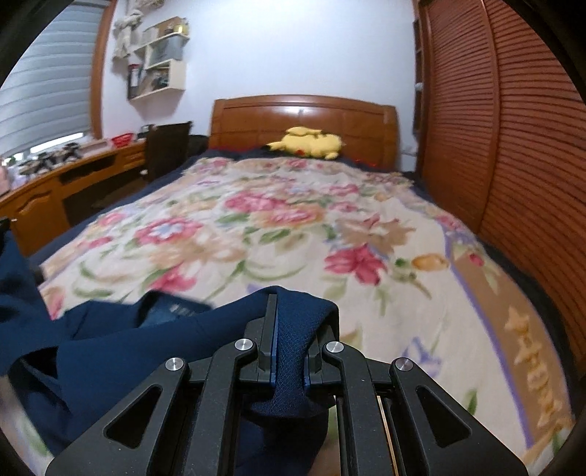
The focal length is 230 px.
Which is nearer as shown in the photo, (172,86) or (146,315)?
(146,315)

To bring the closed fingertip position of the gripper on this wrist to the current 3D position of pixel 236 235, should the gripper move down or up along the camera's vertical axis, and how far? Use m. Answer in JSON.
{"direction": "up", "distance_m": 0.054}

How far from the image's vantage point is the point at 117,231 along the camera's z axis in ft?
1.921

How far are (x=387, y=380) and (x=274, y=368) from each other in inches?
1.59

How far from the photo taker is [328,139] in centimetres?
134.9

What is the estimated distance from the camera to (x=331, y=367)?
72 millimetres

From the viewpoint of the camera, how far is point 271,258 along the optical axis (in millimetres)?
484

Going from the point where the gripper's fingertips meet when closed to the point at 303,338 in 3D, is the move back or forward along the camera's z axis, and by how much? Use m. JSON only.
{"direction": "back", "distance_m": 0.044}

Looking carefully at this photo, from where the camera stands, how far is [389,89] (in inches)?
51.81

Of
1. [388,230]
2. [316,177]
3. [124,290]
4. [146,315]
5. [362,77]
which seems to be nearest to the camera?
[146,315]

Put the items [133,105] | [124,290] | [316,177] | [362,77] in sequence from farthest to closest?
[133,105]
[362,77]
[316,177]
[124,290]

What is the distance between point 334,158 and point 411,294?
117.2 cm

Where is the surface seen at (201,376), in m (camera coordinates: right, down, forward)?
(-0.030, 0.047, 0.065)

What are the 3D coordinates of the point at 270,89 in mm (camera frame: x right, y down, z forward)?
(-128, -1207, 1483)

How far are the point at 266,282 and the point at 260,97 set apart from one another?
163.1 cm

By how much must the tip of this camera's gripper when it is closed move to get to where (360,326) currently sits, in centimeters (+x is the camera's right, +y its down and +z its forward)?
(11.2, 9.2, 18.7)

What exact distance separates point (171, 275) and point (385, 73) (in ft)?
6.231

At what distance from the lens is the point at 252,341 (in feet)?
0.263

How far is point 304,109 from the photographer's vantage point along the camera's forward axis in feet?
4.791

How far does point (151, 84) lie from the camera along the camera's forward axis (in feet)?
4.462

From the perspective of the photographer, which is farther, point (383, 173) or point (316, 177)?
point (383, 173)

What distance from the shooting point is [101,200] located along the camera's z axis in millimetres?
1111

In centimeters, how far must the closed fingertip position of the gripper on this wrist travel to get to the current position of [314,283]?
29.1

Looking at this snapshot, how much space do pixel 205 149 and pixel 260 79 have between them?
0.736 meters

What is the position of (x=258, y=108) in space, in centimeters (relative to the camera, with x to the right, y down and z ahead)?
(-21.6, -103.4, 151.4)

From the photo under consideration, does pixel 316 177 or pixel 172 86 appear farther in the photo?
pixel 172 86

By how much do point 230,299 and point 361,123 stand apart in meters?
1.568
